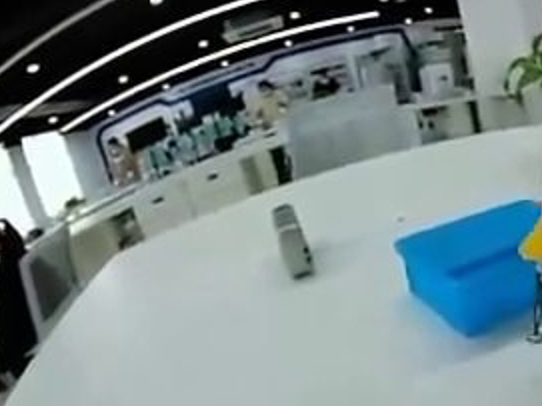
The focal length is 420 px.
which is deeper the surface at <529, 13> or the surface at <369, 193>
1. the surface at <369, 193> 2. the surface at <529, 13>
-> 2. the surface at <529, 13>
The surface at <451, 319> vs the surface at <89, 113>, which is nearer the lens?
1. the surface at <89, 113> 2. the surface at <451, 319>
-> 2. the surface at <451, 319>
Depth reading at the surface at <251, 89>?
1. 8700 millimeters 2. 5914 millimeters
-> 2. 5914 millimeters
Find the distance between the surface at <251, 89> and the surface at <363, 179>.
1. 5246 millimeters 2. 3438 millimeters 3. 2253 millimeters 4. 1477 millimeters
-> 1. 5246 millimeters
